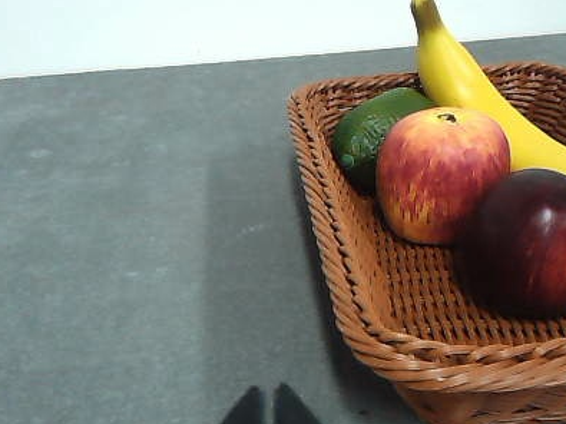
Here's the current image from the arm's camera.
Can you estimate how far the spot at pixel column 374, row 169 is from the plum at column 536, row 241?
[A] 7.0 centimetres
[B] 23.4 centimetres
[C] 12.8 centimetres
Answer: [C]
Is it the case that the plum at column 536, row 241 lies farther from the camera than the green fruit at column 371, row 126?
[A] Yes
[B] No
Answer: [B]
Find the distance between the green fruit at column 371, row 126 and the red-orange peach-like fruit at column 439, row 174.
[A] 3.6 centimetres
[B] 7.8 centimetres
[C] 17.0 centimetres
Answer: [B]
